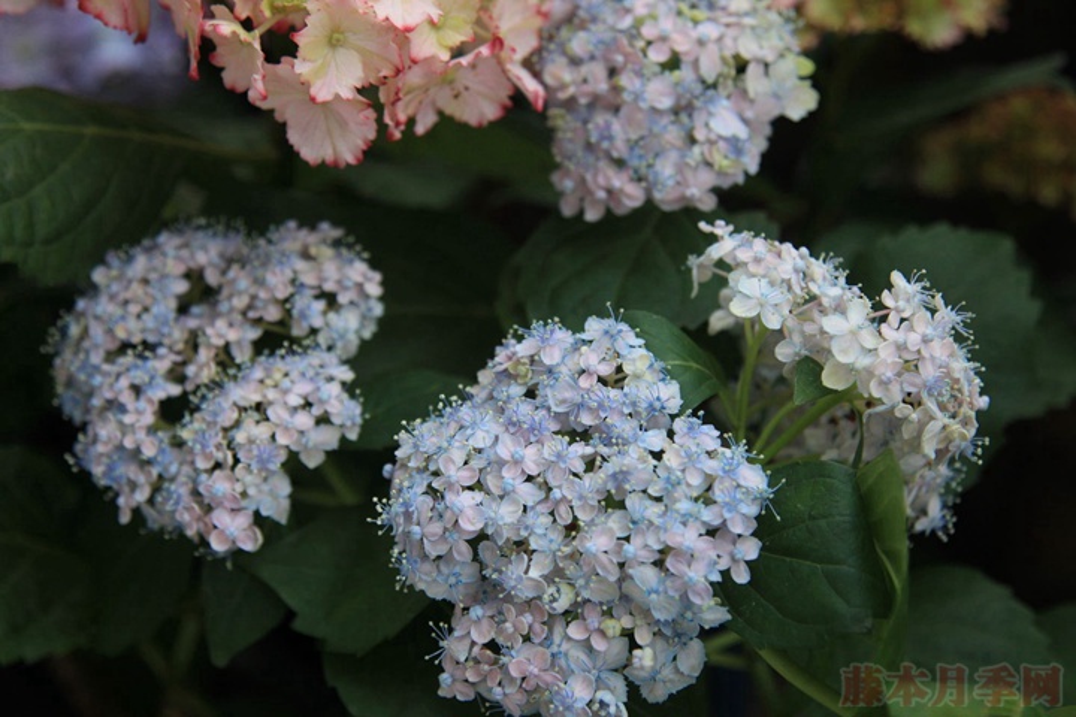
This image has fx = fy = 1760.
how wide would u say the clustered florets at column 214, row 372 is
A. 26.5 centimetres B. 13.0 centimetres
B
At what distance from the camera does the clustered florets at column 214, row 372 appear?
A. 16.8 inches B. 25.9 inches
B
